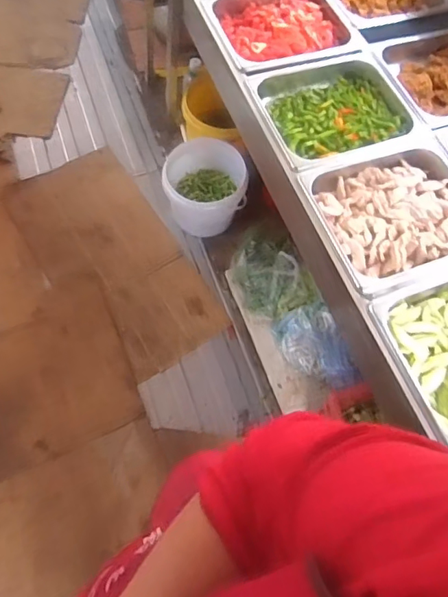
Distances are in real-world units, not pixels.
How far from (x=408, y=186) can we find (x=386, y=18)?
19.81 inches

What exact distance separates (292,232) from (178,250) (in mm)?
663

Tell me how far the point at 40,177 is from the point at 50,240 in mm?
271

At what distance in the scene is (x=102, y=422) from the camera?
1420 millimetres

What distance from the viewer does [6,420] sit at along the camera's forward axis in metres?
1.415

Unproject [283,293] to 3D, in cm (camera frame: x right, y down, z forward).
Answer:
(17.6, -2.2, 153.3)

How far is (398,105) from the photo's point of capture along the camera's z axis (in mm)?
1062

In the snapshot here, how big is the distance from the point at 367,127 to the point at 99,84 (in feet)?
4.207

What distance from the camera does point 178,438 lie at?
143.4cm

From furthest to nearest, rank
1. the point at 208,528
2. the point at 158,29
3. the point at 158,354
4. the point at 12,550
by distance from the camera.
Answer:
the point at 158,29, the point at 158,354, the point at 12,550, the point at 208,528

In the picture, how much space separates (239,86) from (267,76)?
0.228 ft

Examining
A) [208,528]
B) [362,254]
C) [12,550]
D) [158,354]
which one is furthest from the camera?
[158,354]

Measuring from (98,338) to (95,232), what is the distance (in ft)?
1.191

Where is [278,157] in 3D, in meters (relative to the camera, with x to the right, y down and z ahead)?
(0.106, -0.279, 0.958)

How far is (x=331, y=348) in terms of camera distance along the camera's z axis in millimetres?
1360

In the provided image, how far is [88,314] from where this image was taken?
152.3 centimetres

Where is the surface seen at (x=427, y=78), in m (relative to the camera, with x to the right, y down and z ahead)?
(0.479, -0.518, 1.118)

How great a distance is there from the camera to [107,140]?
1.793 m

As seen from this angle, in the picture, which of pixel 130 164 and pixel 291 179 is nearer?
pixel 291 179

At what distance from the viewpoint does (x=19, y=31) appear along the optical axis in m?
2.005

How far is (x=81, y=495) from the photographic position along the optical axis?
4.430 feet

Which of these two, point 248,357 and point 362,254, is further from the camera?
point 248,357

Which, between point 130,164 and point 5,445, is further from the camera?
point 130,164
